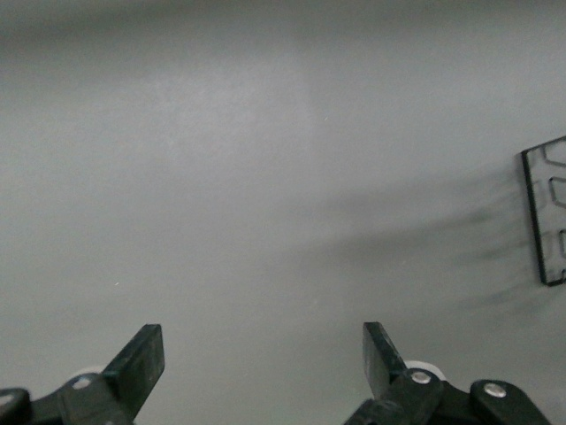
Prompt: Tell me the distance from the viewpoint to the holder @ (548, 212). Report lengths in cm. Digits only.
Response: 52.5

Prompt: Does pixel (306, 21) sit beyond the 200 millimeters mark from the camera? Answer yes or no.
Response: yes

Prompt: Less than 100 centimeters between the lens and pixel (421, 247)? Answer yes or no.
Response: yes

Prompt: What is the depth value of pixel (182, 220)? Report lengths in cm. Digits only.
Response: 53.5

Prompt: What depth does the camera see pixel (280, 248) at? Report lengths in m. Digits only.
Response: 0.543

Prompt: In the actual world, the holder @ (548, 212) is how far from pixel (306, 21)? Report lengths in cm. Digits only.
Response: 46.4

